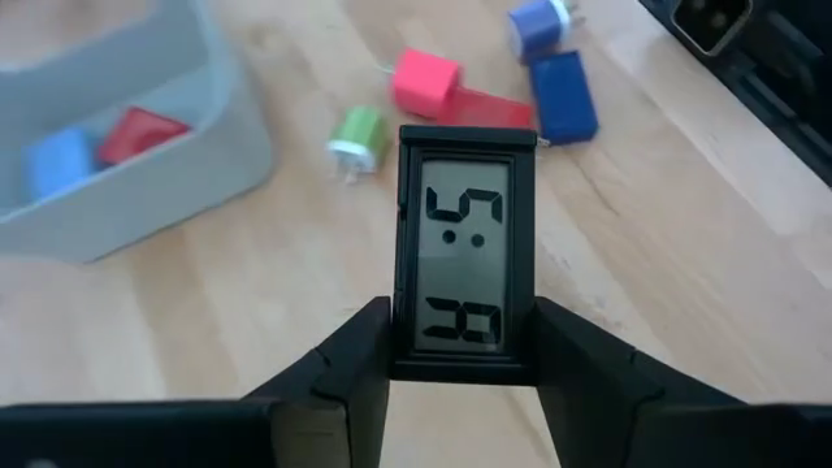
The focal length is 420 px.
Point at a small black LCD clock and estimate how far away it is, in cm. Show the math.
Position in the image: (463, 299)
Endpoints: (460, 381), (469, 128)
Size in pixels = sqrt((469 - 460)^2 + (381 - 128)^2) = 253 px
Physical size ≈ 5.9 cm
Depth = focal length * physical size / size in pixels = 420 * 5.9 / 253 = 9.8 cm
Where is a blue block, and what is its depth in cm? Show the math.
Position in the image: (567, 117)
Endpoints: (537, 103), (590, 94)
Size in pixels = sqrt((590 - 537)^2 + (103 - 94)^2) = 54 px
Physical size ≈ 3.4 cm
Depth = focal length * physical size / size in pixels = 420 * 3.4 / 54 = 26.4 cm
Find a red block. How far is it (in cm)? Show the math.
Position in the image: (425, 77)
Endpoints: (416, 113), (433, 56)
Size in pixels = sqrt((433 - 416)^2 + (113 - 56)^2) = 59 px
Physical size ≈ 3.8 cm
Depth = focal length * physical size / size in pixels = 420 * 3.8 / 59 = 27.1 cm
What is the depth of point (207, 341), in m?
0.279
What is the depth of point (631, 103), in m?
0.284
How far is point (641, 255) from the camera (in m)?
0.257
